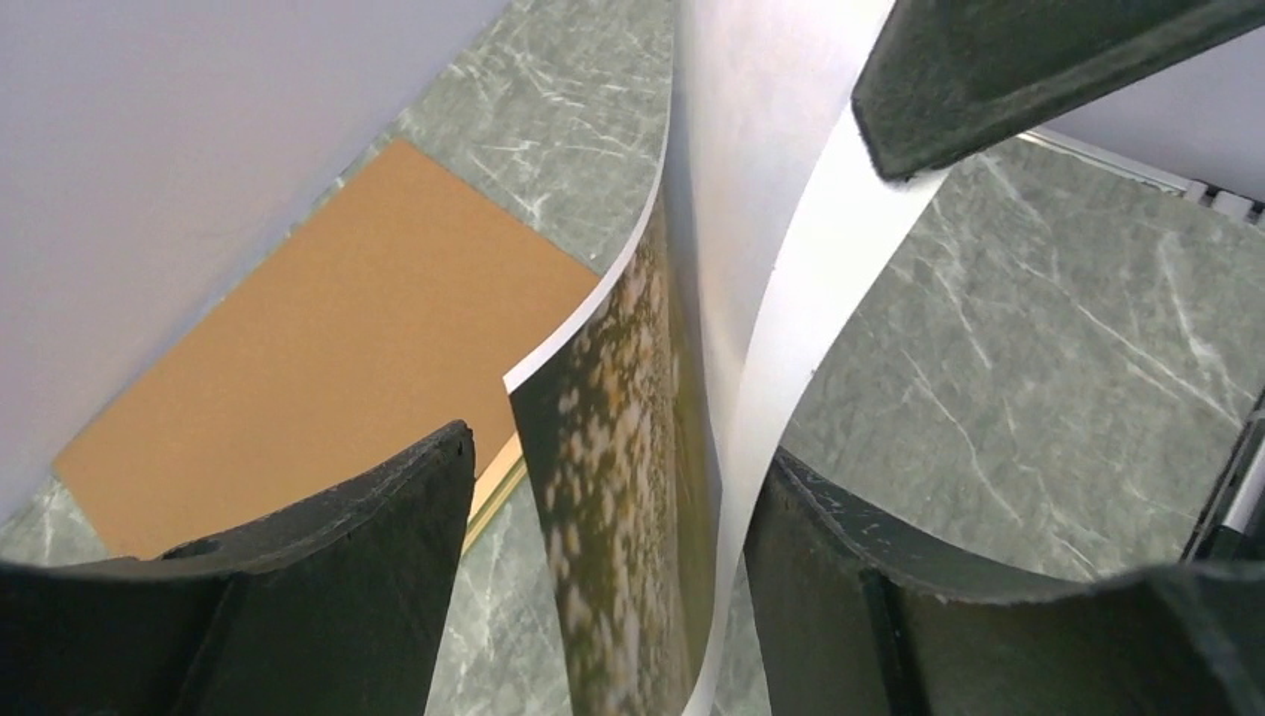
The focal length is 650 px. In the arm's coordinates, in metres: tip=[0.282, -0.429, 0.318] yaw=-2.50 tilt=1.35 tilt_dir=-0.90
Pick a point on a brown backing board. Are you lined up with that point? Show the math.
Brown backing board: pixel (361, 342)
Going straight down, the gripper lands at: (694, 593)
Offset right in the picture ≈ -0.263 m
Offset up in the picture ≈ 0.195 m
Picture right, in the arm's axes = (cos(yaw), sin(yaw)) = (cos(-2.50), sin(-2.50)) = (-0.801, -0.598)
Picture up, in the arm's axes = (-sin(yaw), cos(yaw)) = (0.598, -0.801)
Move = offset right × picture right + offset up × picture up = -0.263 × (-0.801, -0.598) + 0.195 × (0.598, -0.801) = (0.327, 0.001) m
Goal = tip + move = (0.282, -0.429) + (0.327, 0.001) = (0.609, -0.428) m
Length of the move = √(0.327² + 0.001²) = 0.327 m
Lined up (within 0.02 m)? 0.327 ≥ 0.02, so no
